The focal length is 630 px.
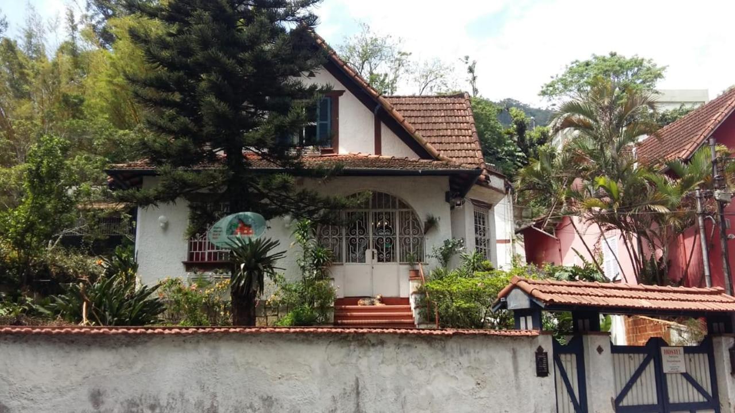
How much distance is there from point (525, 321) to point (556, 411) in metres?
1.22

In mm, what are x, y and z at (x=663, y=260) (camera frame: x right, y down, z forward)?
(7654, 1388, 16406)

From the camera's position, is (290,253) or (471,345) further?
(290,253)

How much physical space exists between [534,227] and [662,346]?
600 inches

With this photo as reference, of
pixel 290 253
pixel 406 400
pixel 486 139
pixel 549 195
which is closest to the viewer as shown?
pixel 406 400

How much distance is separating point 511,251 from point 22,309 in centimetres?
1514

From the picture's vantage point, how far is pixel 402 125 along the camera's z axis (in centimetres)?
1532

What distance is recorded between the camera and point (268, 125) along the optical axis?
1170cm

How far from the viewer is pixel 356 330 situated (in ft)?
25.7

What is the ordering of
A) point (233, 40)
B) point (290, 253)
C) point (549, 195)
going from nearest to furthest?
point (233, 40) → point (290, 253) → point (549, 195)

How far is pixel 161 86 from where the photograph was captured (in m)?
12.1

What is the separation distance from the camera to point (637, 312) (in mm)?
8859

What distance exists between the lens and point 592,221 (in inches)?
661

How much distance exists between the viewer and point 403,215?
596 inches

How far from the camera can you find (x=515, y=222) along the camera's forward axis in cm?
2712

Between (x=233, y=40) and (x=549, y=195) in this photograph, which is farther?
(x=549, y=195)

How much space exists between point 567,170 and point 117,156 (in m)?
14.2

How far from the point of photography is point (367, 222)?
593 inches

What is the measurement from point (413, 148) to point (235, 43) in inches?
207

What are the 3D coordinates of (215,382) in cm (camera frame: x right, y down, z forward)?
(-179, 207, 747)

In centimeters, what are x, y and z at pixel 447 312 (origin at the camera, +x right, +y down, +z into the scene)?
(156, 208, 1243)

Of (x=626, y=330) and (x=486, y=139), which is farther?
(x=486, y=139)

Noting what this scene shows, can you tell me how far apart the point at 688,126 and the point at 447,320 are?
11.8 meters
